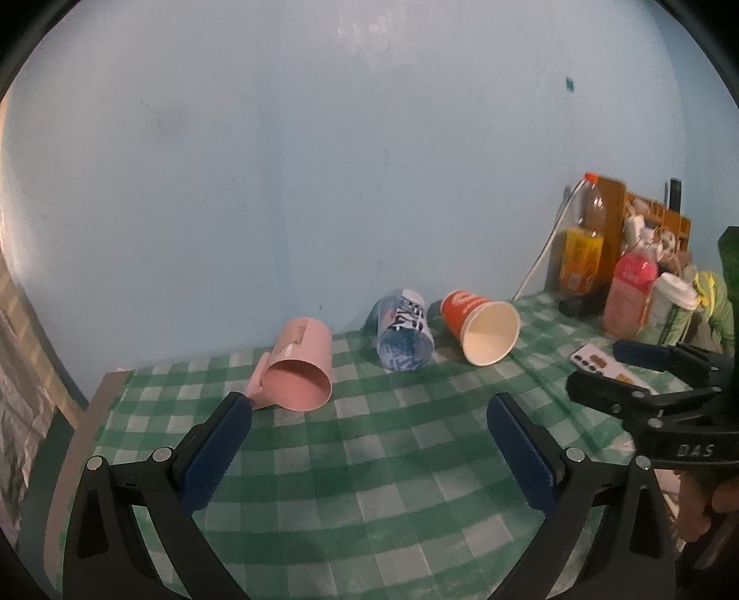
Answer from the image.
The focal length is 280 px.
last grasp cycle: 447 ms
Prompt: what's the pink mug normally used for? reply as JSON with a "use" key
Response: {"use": "holding drinks"}

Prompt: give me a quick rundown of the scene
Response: A table with a green and white checked cloth stands against a light blue wall. A pink mug, a clear bluish cup and an orange paper cup lie on their sides near the back, with bottles and other clutter on the right. Dark gripper jaws are open in the foreground.

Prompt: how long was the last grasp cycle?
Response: 447 ms

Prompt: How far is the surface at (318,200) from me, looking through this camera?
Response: Roughly 0.339 m

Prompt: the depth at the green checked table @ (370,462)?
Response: Roughly 0.236 m

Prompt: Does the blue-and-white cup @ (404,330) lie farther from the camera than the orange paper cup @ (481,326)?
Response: No

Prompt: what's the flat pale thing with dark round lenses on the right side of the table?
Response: It's a smartphone lying with its back facing up.

